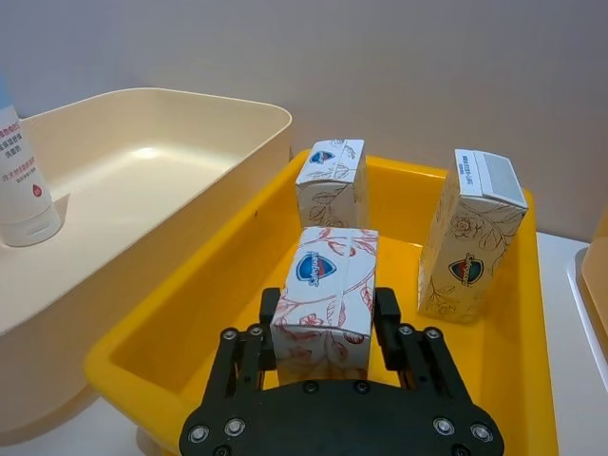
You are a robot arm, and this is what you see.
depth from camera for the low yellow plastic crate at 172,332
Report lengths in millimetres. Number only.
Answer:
193
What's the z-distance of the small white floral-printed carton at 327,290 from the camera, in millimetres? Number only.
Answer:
147
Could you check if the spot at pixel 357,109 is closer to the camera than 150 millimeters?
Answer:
No
